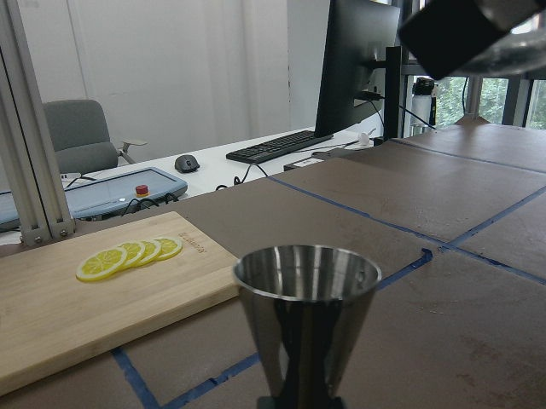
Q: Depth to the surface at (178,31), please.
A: about 2.53 m
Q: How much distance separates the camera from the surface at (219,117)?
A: about 2.86 m
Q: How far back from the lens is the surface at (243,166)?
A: about 1.25 m
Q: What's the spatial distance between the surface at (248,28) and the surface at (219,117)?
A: about 0.67 m
